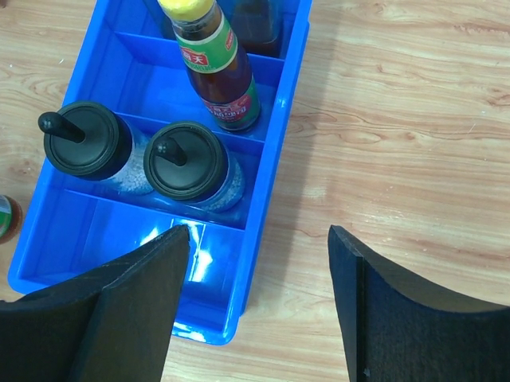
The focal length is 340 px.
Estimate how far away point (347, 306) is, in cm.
11.2
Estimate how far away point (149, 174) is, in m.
0.261
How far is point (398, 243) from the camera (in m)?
0.350
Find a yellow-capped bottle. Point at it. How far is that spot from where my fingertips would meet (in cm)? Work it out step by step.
Where the fingertips would meet: pixel (257, 234), depth ≈ 14.9 cm
Yellow-capped bottle: pixel (213, 53), depth ≈ 23.4 cm
Forward = object depth - fingertip depth = 23.4 - 14.9 = 8.5 cm
Right of the fingertips ≈ -3.3 cm
Down from the fingertips ≈ -11.2 cm
Total distance = √(forward² + right² + down²) = √(8.5² + (-3.3)² + (-11.2)²) = 14.4 cm
